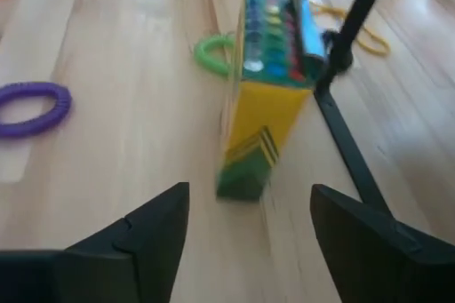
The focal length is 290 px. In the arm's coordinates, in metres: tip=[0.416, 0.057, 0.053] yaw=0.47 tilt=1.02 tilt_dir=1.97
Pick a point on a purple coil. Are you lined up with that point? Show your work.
Purple coil: at (14, 91)
Where the gripper would land if lowered straight down: (234, 248)
Offset right in the image ~ -0.153 m
Offset up in the image ~ 0.097 m
Image right, in the arm's axes = (cos(yaw), sin(yaw)) = (cos(0.47), sin(0.47)) = (0.892, 0.453)
Image up, in the arm's axes = (-sin(yaw), cos(yaw)) = (-0.453, 0.892)
Move = offset right * image right + offset up * image up = -0.153 * (0.892, 0.453) + 0.097 * (-0.453, 0.892) = (-0.180, 0.017) m
Target = tip + move = (0.416, 0.057) + (-0.180, 0.017) = (0.236, 0.074) m
Distance to move = sqrt((-0.180)**2 + 0.017**2) = 0.181 m
Lined up (within 0.02 m)? 0.181 >= 0.02, so no
